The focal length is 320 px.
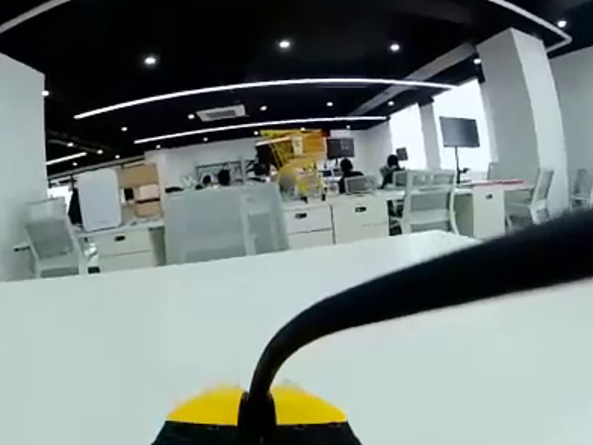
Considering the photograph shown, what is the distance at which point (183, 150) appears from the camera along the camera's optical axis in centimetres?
463.7

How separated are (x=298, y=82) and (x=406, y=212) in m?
3.242

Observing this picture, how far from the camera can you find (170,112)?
4.420 m

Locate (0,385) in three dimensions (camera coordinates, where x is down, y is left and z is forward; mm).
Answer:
(162, 286, 180)

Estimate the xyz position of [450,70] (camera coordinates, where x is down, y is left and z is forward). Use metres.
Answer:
(-2.620, -2.744, 4.652)

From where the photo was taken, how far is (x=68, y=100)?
12.117 ft

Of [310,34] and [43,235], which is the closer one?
[43,235]

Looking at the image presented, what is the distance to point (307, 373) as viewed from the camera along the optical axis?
24.3 centimetres

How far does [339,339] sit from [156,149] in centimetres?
498.0

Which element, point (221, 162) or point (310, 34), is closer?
point (310, 34)

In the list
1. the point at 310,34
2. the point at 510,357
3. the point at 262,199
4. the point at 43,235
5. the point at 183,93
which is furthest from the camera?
the point at 183,93

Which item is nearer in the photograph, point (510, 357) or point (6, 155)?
point (510, 357)

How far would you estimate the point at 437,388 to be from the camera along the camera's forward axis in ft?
0.648

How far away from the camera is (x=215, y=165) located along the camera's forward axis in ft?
15.877

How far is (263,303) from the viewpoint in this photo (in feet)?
1.362

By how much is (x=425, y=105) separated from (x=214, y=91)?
11.989 feet

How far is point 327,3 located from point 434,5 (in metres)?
1.259

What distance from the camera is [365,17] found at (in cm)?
317.0

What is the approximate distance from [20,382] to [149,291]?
1.004 ft

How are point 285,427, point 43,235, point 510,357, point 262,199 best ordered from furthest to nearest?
point 43,235 > point 262,199 > point 510,357 > point 285,427

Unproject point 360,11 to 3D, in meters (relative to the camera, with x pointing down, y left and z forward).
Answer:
(-2.408, -0.816, 3.039)

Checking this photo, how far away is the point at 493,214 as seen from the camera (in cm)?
229.2

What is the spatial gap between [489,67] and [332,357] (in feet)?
14.153
